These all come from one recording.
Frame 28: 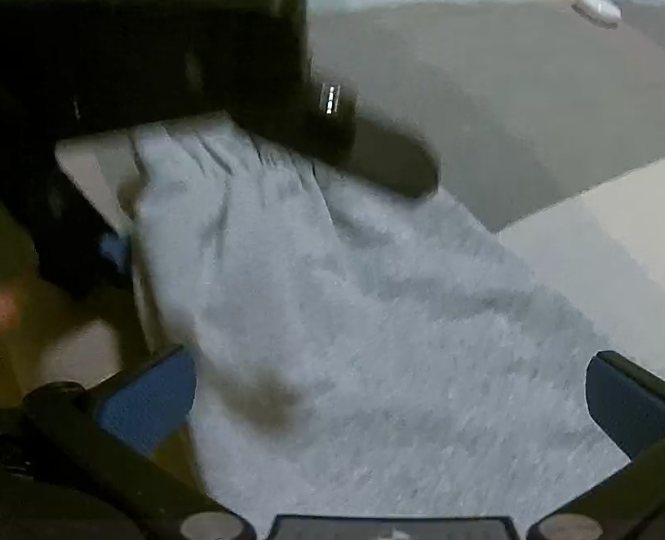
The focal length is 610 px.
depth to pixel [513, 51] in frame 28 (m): 0.46
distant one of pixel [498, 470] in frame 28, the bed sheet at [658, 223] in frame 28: bed sheet at [658, 223] in frame 28
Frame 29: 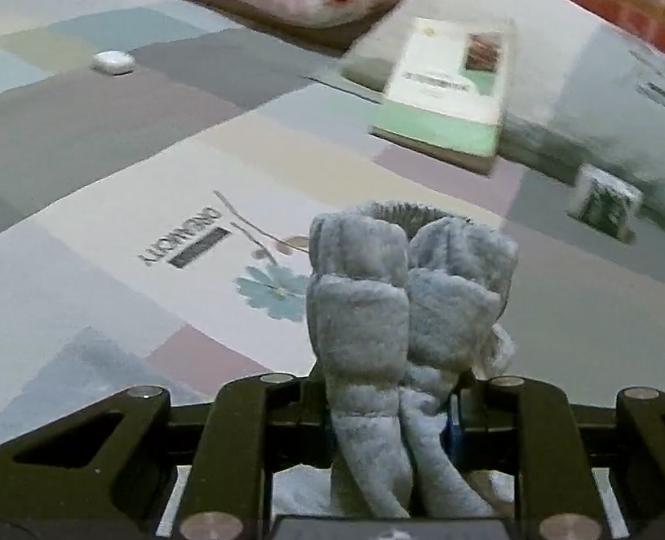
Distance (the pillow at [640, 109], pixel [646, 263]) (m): 0.24
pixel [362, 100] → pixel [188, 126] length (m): 0.30
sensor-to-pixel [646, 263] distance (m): 0.66
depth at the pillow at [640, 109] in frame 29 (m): 0.75
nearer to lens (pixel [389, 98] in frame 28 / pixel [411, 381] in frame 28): pixel [411, 381] in frame 28
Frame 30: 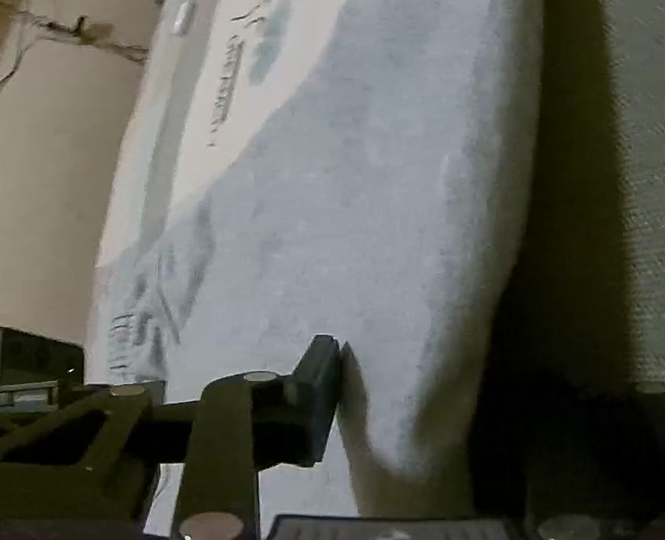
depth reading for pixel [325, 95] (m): 0.17
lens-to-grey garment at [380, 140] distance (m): 0.14
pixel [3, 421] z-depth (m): 0.37
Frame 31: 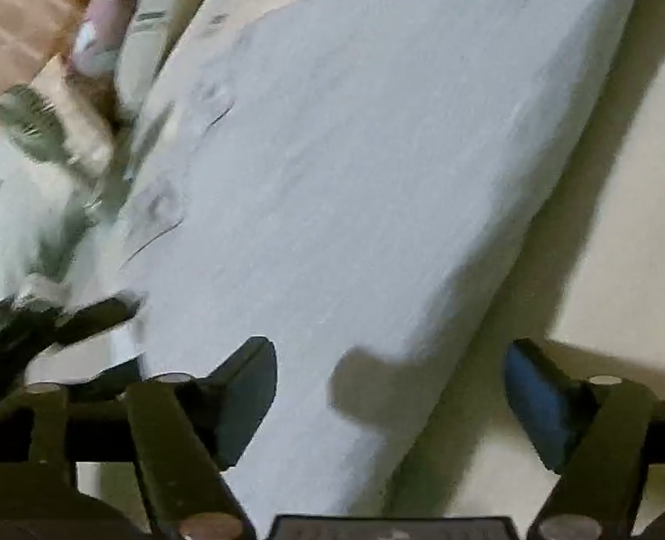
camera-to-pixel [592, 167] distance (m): 0.16
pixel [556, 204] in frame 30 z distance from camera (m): 0.12
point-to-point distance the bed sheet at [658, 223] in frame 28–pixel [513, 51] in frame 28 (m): 0.20
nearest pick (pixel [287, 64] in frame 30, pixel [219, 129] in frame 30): pixel [287, 64] in frame 30
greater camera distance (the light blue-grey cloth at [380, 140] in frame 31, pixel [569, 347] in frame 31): light blue-grey cloth at [380, 140] in frame 31
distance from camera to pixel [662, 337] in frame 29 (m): 0.54
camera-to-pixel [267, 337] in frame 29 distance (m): 0.43
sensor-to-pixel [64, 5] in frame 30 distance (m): 1.83
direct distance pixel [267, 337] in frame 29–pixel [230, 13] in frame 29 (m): 0.87
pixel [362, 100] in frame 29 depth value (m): 0.86
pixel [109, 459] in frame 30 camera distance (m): 0.07
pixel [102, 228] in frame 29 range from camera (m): 0.48
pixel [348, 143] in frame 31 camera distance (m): 0.22
